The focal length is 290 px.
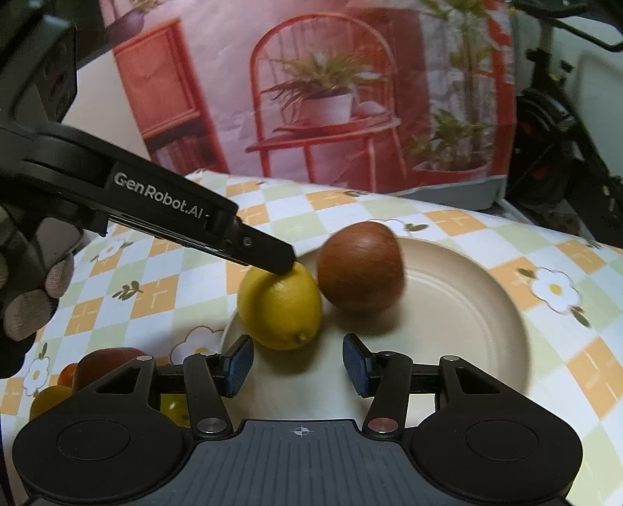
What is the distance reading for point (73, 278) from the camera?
0.349m

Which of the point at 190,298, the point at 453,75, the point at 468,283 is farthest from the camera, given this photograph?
the point at 453,75

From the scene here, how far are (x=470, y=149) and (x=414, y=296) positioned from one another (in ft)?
3.016

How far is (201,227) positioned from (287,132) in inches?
29.37

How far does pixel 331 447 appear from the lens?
0.050 m

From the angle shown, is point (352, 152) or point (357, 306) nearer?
point (357, 306)

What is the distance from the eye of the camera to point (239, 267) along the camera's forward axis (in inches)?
11.24

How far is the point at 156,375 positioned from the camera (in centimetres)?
8.3

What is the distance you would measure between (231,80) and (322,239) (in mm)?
602

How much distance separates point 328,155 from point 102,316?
72.7cm

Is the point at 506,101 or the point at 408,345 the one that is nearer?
the point at 408,345

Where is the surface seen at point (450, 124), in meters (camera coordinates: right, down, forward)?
(0.492, -0.481, 0.763)

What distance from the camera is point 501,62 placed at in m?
0.604

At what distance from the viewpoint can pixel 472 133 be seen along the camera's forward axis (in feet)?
2.565

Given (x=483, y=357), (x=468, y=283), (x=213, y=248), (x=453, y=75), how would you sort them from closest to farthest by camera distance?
(x=213, y=248), (x=483, y=357), (x=468, y=283), (x=453, y=75)

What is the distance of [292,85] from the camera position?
2.153ft

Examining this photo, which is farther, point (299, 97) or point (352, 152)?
point (352, 152)

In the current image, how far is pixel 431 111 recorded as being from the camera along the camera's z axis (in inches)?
28.94

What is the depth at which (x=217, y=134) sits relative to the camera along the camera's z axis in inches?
27.85

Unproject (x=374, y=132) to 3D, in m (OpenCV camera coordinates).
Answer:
(0.223, -0.413, 0.769)

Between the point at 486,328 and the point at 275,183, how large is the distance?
0.360m

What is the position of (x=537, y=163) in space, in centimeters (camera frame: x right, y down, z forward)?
(90.9, -41.5, 76.5)

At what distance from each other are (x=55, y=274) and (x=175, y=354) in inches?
5.16
